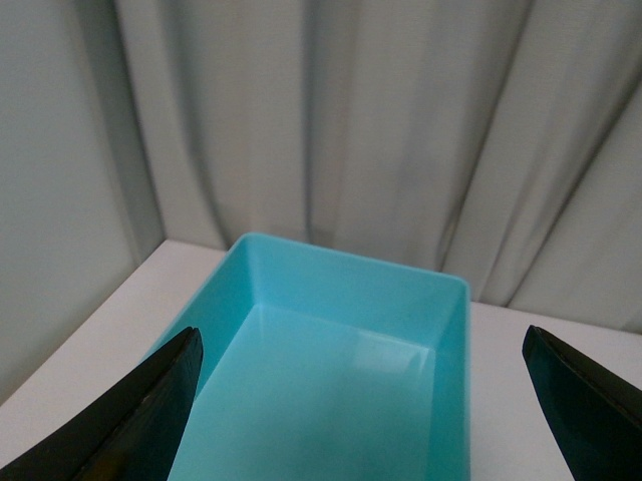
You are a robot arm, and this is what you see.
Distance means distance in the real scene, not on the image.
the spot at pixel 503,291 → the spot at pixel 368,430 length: 238 mm
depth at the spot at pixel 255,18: 347 mm
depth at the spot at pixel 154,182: 512 mm
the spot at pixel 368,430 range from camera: 368 mm
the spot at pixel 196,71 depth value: 411 mm
